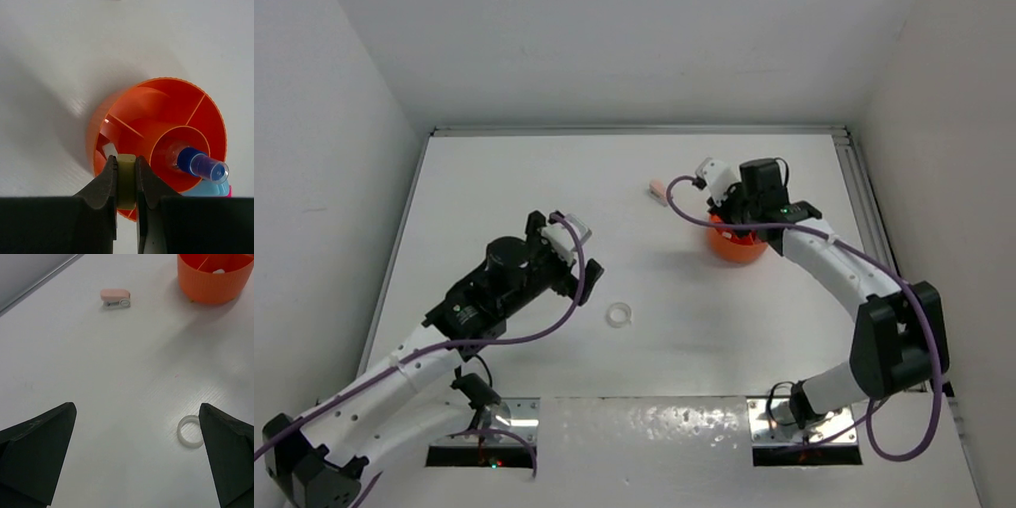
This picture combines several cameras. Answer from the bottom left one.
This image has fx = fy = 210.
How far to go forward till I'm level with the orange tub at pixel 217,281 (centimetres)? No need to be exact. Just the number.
31

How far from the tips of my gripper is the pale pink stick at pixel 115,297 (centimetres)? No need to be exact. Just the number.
37

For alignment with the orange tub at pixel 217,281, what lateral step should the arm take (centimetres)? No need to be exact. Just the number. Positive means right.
+14

